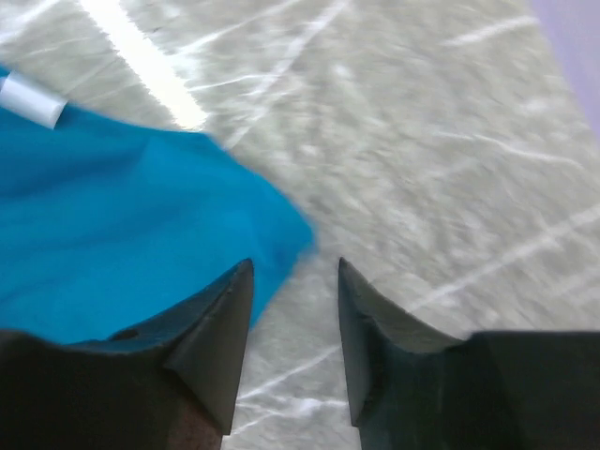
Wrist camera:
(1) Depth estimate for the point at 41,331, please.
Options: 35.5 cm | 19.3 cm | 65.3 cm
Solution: 19.3 cm
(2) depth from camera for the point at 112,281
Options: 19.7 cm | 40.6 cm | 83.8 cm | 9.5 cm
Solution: 19.7 cm
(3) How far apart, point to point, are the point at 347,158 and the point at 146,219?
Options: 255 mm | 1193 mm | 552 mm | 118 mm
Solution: 118 mm
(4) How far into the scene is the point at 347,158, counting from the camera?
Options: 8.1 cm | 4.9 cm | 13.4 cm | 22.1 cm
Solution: 22.1 cm
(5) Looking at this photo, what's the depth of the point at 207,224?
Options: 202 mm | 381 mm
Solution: 202 mm
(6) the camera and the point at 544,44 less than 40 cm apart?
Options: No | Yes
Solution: Yes
